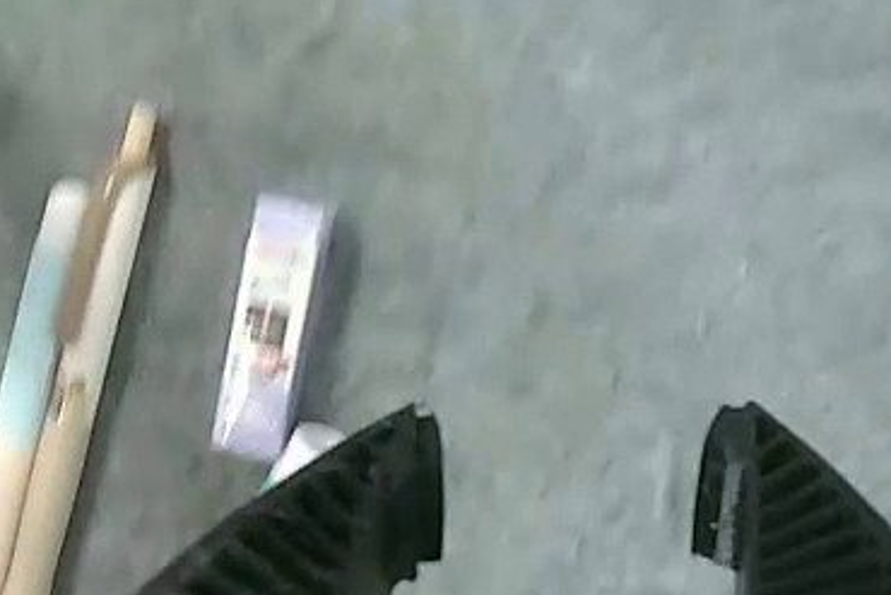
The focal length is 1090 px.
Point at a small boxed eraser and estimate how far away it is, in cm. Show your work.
Pixel: (292, 230)
Edge pixels: (247, 455), (296, 200)
Size in the image = √((296 − 247)² + (455 − 200)²) = 260 px
Real size ≈ 6.0 cm
Depth = focal length × real size / size in the image = 1090 × 6.0 / 260 = 25.2 cm
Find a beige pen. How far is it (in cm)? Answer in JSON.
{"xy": [121, 198], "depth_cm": 25.1}
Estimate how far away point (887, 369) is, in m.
0.257
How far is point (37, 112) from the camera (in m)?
0.256
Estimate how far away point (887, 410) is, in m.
0.258
